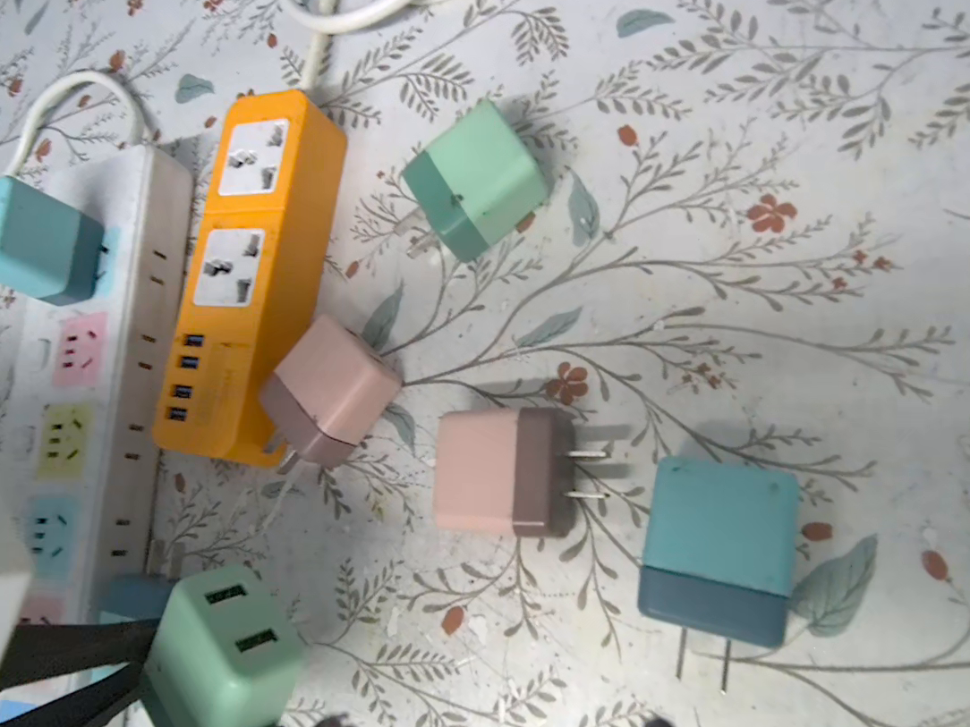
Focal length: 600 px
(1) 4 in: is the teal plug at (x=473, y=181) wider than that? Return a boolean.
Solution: False
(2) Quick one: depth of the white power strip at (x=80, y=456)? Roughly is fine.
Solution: 11 in
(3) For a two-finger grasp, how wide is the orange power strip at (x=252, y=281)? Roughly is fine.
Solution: 2 in
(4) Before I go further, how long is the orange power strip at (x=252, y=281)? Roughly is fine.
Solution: 6 in
